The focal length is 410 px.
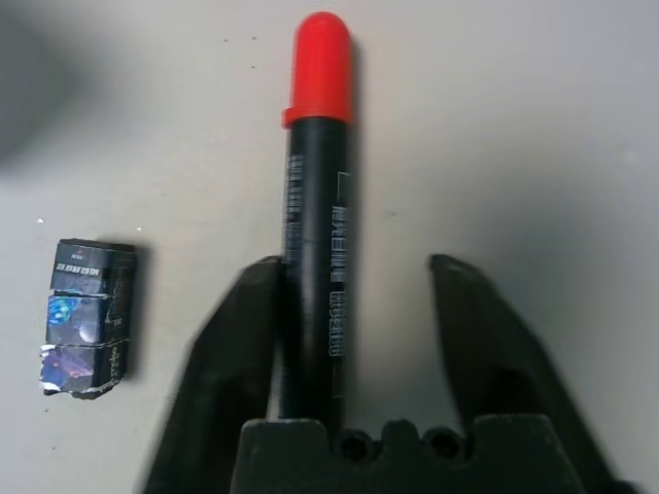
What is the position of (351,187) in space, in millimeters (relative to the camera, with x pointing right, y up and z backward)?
(8, 17, -121)

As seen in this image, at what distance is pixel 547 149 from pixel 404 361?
0.07 meters

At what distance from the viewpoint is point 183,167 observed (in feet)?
0.41

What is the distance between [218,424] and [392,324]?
0.195 feet

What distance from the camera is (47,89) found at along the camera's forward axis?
12.8cm

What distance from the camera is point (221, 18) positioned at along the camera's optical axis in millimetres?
126

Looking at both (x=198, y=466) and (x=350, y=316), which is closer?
(x=198, y=466)

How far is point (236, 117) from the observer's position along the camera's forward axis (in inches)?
4.88

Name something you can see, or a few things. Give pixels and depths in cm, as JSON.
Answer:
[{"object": "red marker", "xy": [316, 205], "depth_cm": 10.4}]

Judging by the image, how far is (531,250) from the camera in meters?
0.12

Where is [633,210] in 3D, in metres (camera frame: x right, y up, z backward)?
(0.089, 0.010, -0.115)

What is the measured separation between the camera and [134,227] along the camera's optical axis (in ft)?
0.41

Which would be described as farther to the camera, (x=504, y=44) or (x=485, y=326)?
(x=504, y=44)

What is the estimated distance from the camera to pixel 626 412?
4.42 inches

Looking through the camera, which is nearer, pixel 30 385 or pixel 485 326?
pixel 485 326

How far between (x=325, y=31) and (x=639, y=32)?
92 mm

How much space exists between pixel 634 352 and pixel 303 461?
10.5 cm

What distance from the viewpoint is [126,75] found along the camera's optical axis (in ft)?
0.42
